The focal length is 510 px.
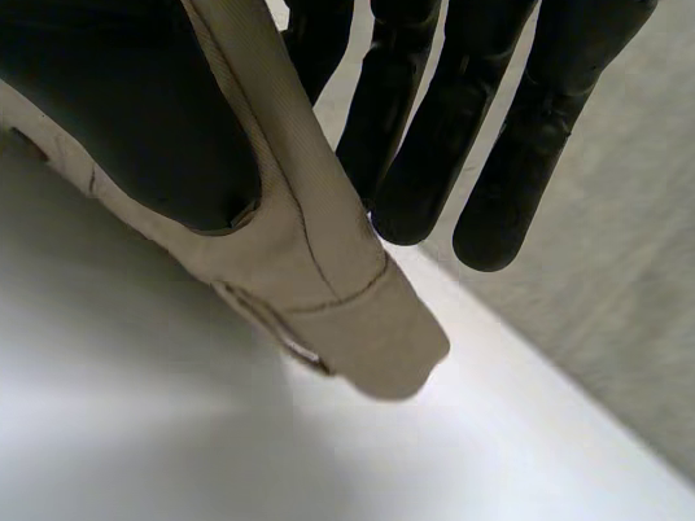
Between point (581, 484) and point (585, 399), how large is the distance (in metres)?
0.177

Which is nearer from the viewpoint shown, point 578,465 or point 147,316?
point 147,316

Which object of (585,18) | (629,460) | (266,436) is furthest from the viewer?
(629,460)

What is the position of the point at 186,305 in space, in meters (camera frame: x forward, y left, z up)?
(0.224, 0.072, -0.020)

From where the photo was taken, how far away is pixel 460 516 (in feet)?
0.685

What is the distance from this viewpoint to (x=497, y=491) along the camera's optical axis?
23.9 cm

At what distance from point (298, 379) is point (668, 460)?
0.363 metres

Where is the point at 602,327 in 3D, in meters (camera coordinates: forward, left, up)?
(0.470, -0.231, -0.061)

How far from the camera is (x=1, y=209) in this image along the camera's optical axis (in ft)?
0.698

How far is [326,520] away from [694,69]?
48.7 cm

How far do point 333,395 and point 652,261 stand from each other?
35.4cm

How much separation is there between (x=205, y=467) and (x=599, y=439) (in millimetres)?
328

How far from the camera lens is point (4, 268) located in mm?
184

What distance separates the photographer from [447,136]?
127mm

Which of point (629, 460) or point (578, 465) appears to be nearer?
point (578, 465)

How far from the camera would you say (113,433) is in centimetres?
15.1

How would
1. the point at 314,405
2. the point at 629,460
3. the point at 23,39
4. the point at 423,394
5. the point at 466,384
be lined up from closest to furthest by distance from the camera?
the point at 23,39, the point at 314,405, the point at 423,394, the point at 466,384, the point at 629,460

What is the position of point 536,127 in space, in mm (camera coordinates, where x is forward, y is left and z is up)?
(116, -43, 30)

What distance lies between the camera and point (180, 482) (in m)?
0.150

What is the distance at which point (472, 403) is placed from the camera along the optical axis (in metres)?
0.309

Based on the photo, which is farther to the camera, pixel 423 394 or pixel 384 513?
pixel 423 394

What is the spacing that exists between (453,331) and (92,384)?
0.296 m

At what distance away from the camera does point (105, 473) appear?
13.9 cm
